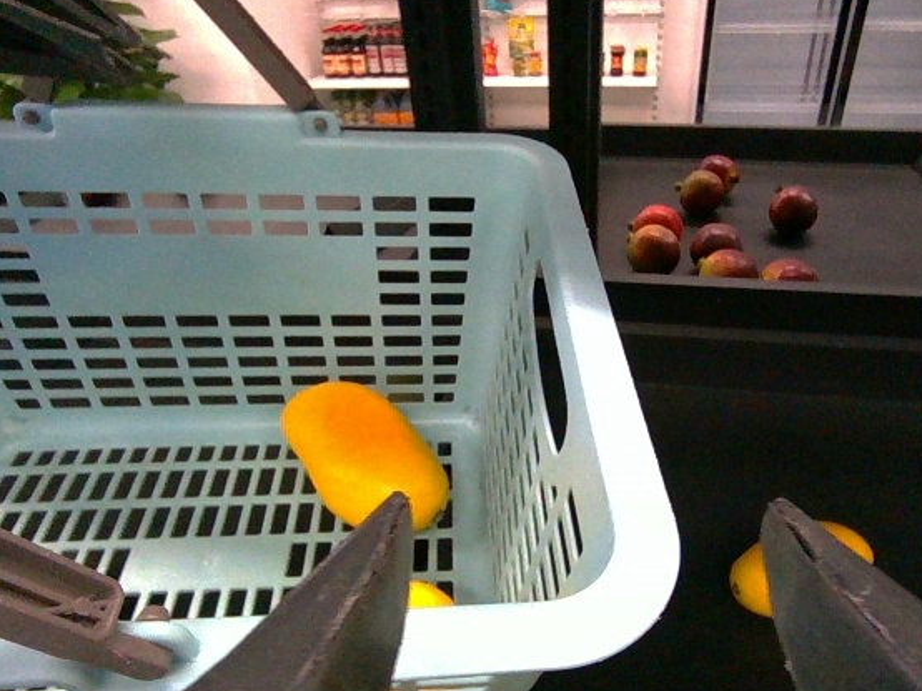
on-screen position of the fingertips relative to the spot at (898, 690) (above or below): Above.
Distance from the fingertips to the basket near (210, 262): 336 millimetres.
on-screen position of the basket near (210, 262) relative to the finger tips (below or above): Above.
